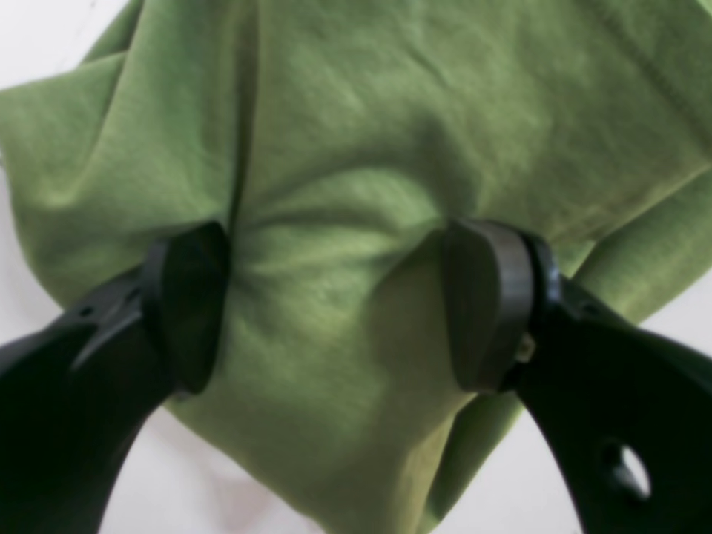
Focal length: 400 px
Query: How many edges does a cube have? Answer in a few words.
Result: Twelve edges
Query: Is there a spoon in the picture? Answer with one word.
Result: No
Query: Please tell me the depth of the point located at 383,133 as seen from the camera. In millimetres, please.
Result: approx. 106 millimeters
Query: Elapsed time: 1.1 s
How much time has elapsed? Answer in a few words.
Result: 1.1 seconds
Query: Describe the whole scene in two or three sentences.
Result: A soft, olive-green cloth with folds and creases fills most of the view. Two black gripper fingers reach in from the lower left and lower right and touch or hover over the cloth. The surface around it is plain and whitish.
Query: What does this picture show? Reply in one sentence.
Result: A piece of green fabric lies crumpled on a pale surface between two dark gripper fingers.
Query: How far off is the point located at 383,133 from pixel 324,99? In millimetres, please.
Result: approx. 17 millimeters
